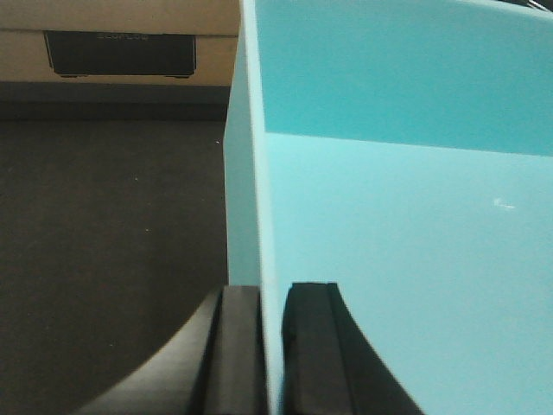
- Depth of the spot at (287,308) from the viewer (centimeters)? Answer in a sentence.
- From where the picture was taken, the spot at (287,308) is about 10.0 centimeters away.
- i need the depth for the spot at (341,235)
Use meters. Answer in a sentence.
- The camera is separated from the spot at (341,235) by 0.237 meters.
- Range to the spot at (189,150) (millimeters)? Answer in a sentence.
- Along the camera's viewing axis, the spot at (189,150) is 810 millimeters out.
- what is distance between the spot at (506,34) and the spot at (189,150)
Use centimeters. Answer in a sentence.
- In the real scene, the spot at (506,34) and the spot at (189,150) are separated by 64.1 centimeters, point to point.
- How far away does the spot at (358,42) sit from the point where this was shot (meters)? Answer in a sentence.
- Relative to the camera, the spot at (358,42) sits at a depth of 0.224 meters.
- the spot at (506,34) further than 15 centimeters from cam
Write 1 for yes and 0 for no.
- 1
